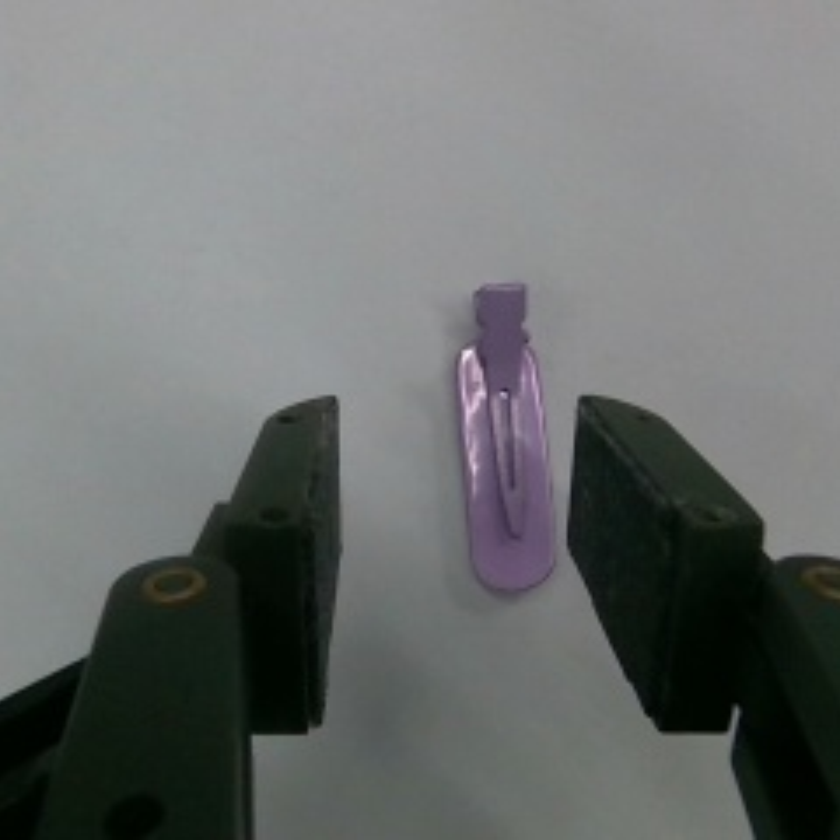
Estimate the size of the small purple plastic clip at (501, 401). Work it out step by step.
Physical size: about 5.4 cm
Endpoints: (492, 284), (516, 588)
Apparent size = sqrt((516 - 492)^2 + (588 - 284)^2) = 305 px
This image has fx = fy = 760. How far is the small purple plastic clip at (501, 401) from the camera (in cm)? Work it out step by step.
Distance from the camera = focal length * physical size / apparent size = 760 * 5.4 / 305 = 13.5 cm
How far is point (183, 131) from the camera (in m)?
0.148
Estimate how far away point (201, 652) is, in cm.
6.1
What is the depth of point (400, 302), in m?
0.143
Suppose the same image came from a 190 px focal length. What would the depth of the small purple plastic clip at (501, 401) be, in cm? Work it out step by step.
Distance from the camera = focal length * physical size / apparent size = 190 * 5.4 / 305 = 3.4 cm
